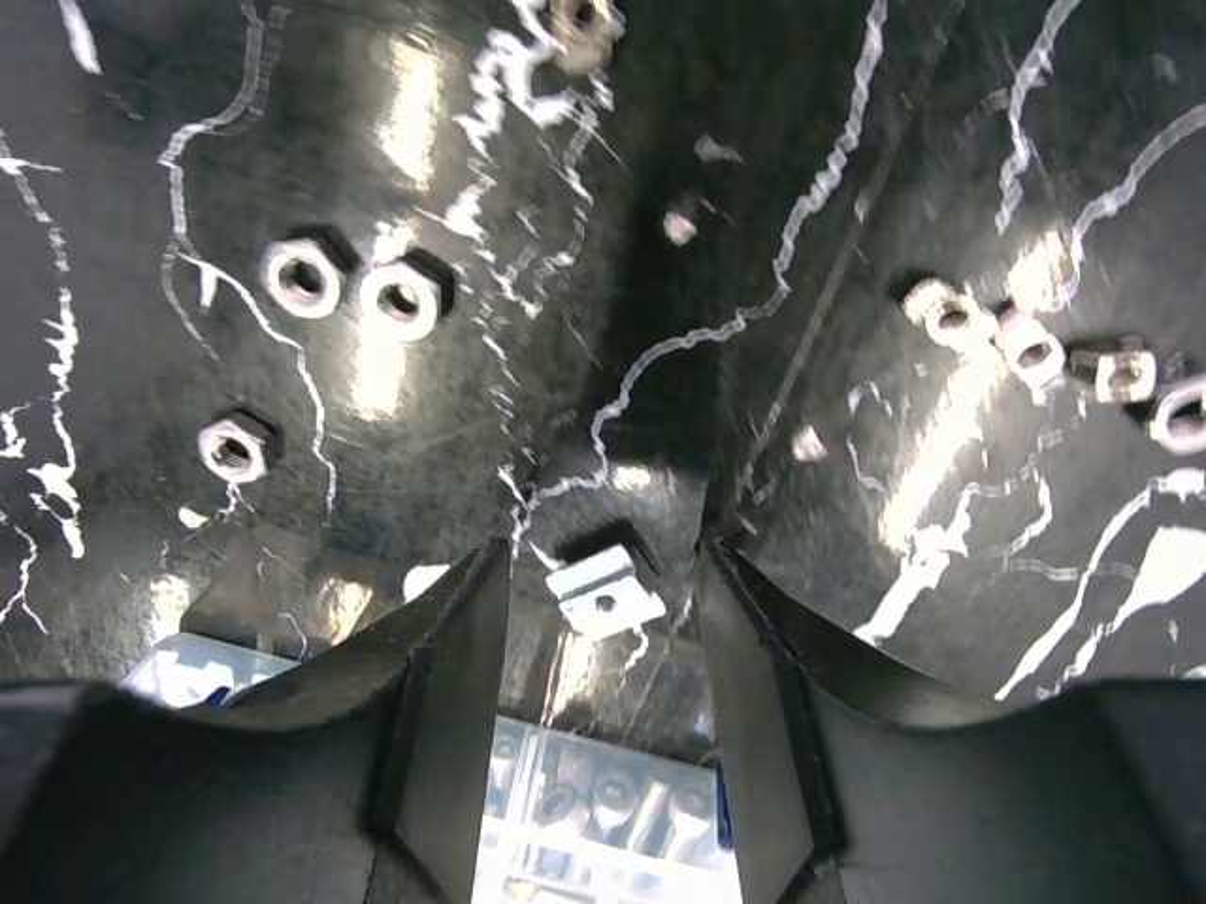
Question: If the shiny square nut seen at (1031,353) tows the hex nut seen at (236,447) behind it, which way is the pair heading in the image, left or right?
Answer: Right

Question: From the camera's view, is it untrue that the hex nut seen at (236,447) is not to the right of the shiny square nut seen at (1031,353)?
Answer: No

